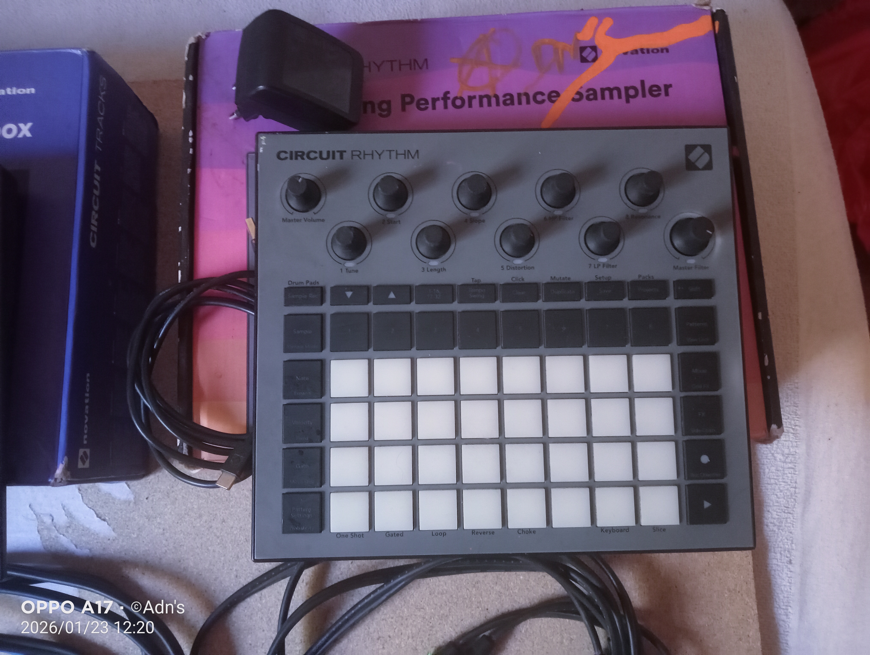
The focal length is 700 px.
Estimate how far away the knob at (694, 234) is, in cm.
34.3
